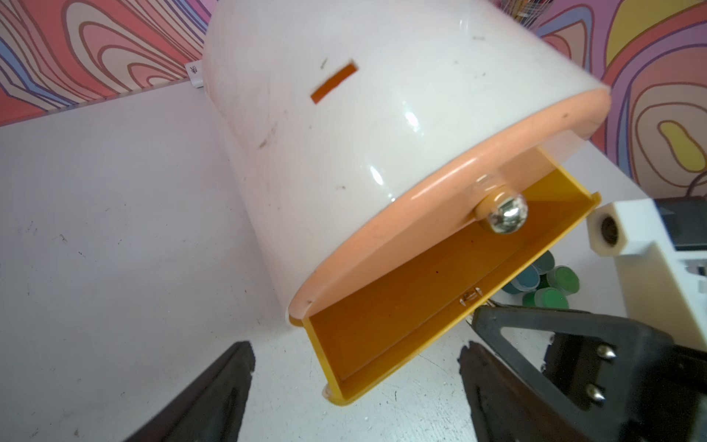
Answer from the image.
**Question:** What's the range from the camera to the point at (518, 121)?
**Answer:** approximately 3.5 inches

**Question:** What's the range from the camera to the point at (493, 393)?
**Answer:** approximately 3.0 inches

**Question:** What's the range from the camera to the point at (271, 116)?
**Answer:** approximately 4.6 inches

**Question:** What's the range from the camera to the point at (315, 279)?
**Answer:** approximately 4.0 inches

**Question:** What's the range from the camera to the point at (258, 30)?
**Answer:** approximately 4.9 inches

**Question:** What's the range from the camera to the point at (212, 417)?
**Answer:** approximately 3.0 inches

